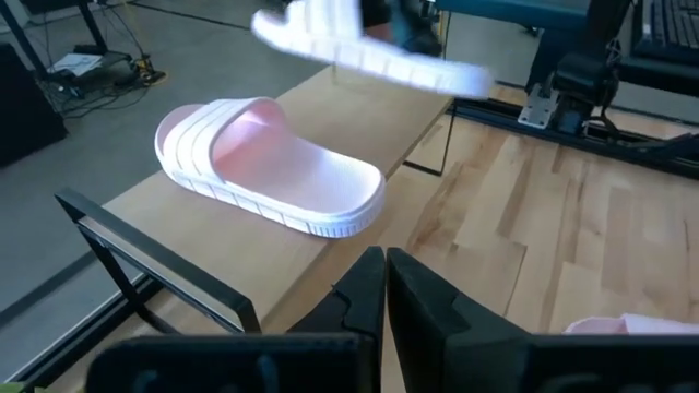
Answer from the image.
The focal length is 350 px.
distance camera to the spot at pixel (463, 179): 58.2 centimeters
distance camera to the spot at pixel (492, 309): 40.7 centimeters
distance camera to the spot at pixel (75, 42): 311.7 centimeters
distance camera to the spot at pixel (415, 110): 45.1 centimeters
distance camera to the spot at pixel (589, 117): 62.7 centimeters
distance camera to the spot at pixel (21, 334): 131.3 centimeters
